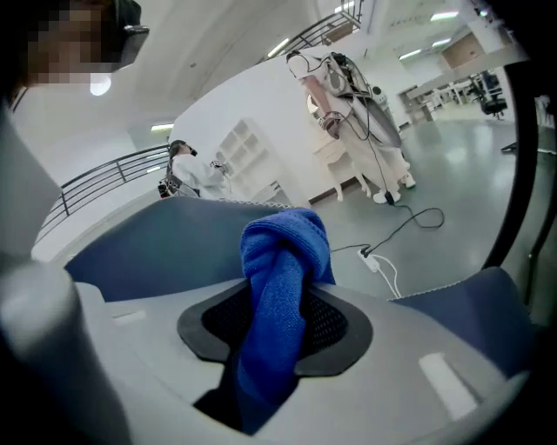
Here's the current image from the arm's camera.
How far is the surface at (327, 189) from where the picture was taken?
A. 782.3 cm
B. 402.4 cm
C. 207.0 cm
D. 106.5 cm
C
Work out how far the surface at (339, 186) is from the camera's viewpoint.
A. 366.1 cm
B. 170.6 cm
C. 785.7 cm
B
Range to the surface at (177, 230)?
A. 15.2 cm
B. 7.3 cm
A
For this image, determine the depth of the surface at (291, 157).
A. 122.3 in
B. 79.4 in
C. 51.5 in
B
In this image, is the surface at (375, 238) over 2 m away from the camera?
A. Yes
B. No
B
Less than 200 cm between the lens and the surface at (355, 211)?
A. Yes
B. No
A
